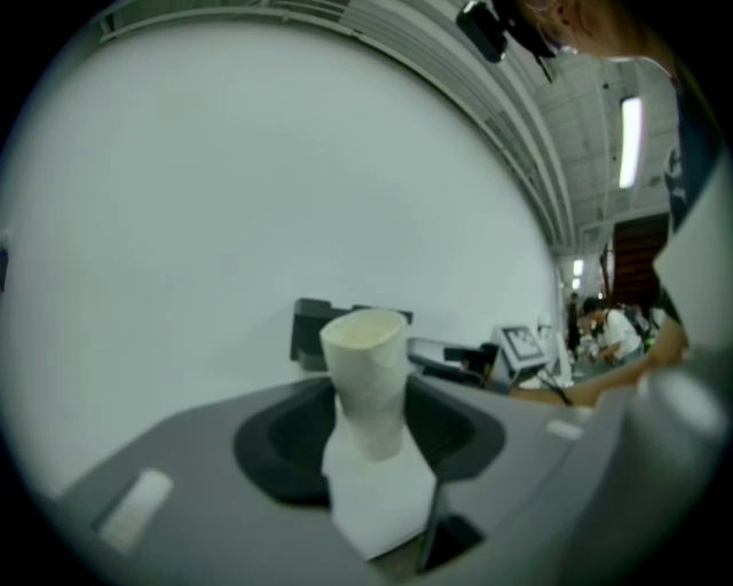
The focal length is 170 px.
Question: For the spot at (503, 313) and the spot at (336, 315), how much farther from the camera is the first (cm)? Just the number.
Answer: 45.1

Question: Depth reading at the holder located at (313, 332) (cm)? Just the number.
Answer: 26.7

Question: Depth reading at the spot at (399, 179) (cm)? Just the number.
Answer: 40.2

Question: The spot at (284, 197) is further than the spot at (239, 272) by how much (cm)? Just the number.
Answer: 3.8

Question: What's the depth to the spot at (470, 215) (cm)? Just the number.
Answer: 56.6

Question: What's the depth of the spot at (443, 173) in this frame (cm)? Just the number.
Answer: 51.6

